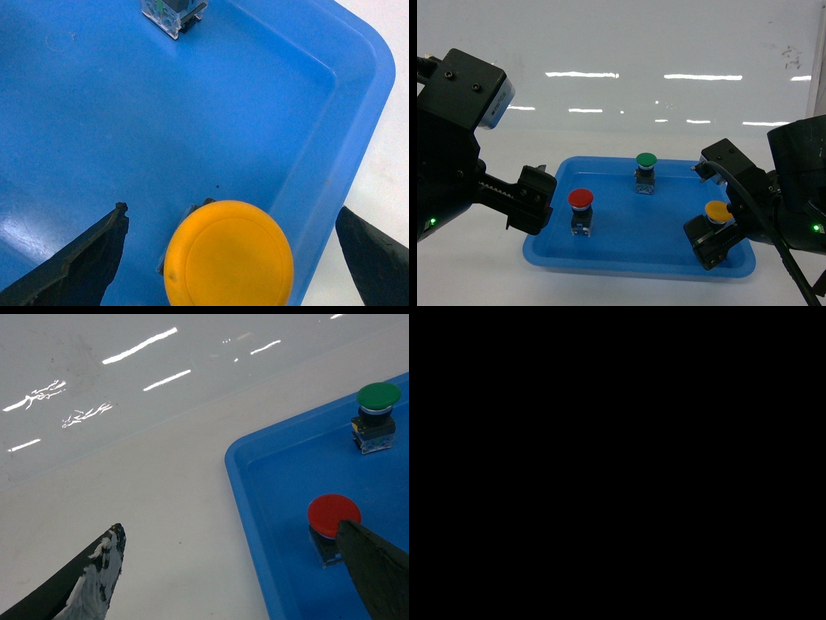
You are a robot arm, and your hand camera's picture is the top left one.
How far does the camera sit from the yellow button at (228, 254)? Say it as you would aloud.
Answer:
seven centimetres
